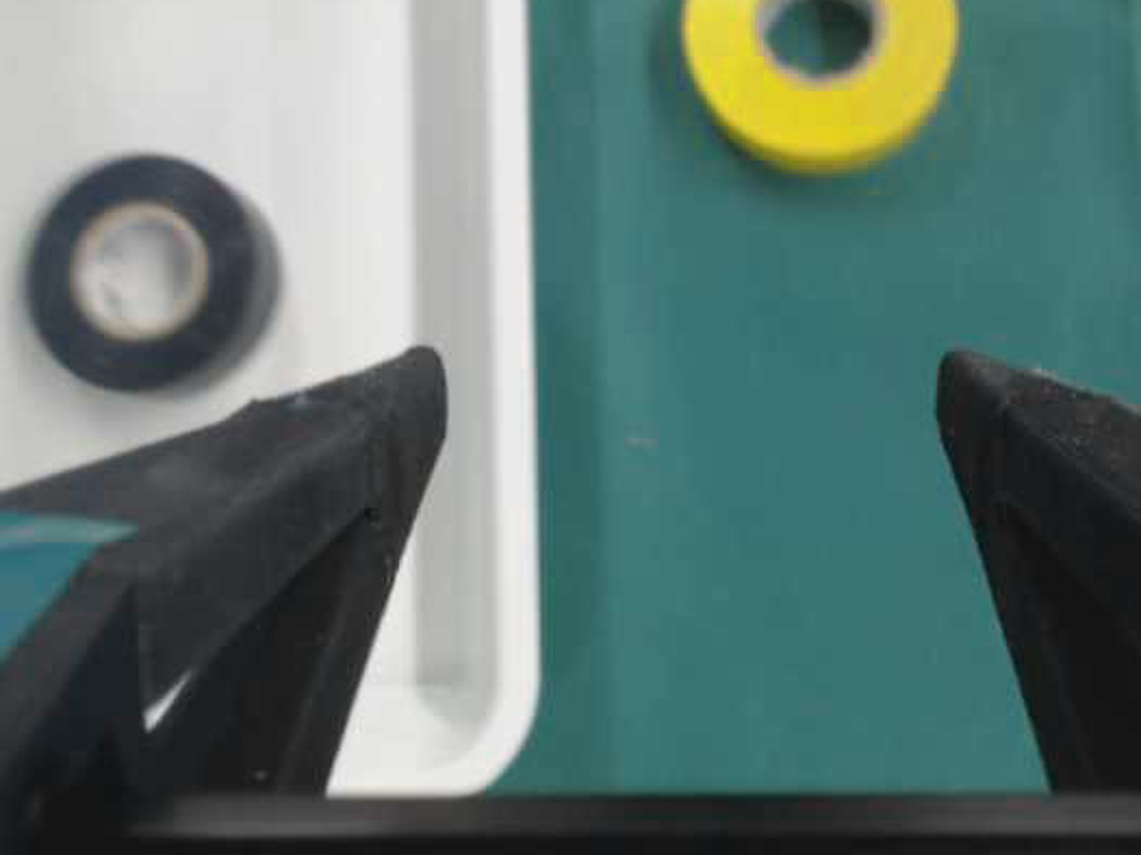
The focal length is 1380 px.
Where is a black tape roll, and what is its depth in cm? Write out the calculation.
Position in the image: (161, 192)
Opposite edges: (113, 161), (185, 377)
Apparent span = √((185 - 113)² + (377 - 161)²) = 228 px
Physical span ≈ 6.5 cm
Depth = focal length · physical span / apparent span = 1380 · 6.5 / 228 = 39.3 cm
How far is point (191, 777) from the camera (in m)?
0.12
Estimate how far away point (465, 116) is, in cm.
39.8
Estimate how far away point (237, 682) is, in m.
0.13
